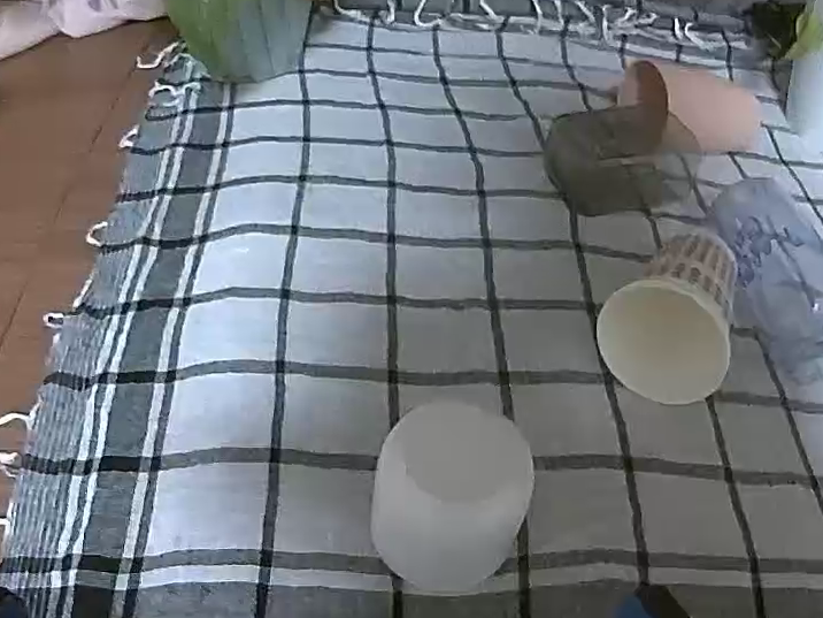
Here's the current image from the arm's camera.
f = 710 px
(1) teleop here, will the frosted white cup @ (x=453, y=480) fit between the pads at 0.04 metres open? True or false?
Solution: False.
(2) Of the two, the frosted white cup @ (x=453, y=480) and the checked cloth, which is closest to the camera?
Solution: The frosted white cup is nearer the lens.
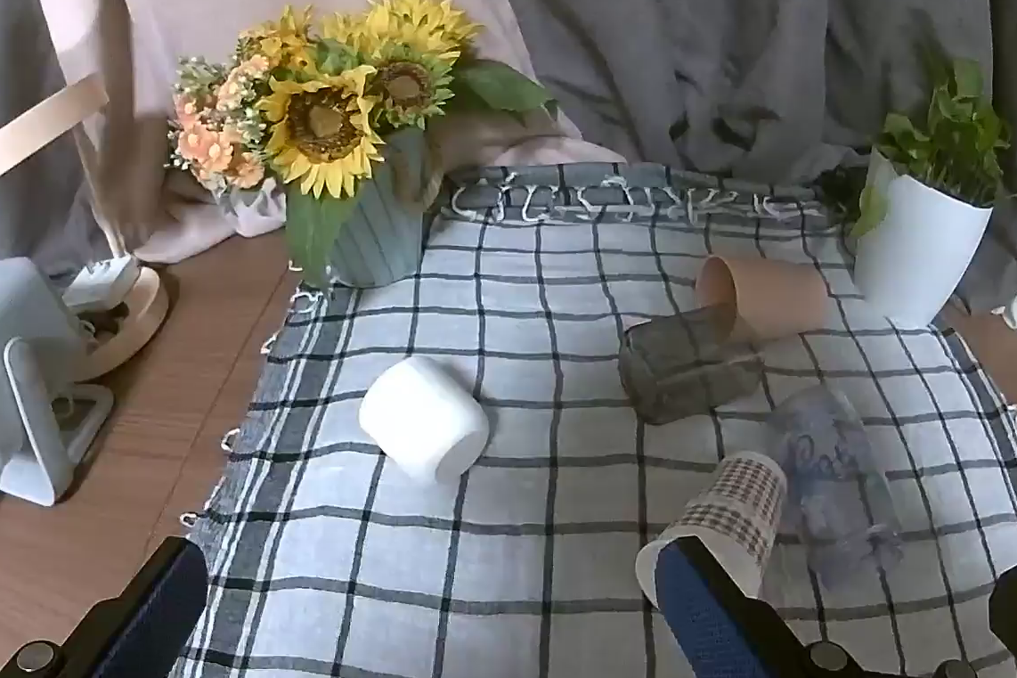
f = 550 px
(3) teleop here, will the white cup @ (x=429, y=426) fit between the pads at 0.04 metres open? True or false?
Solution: False.
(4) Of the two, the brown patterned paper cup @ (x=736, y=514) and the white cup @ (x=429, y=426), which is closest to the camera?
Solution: The brown patterned paper cup is nearer the lens.
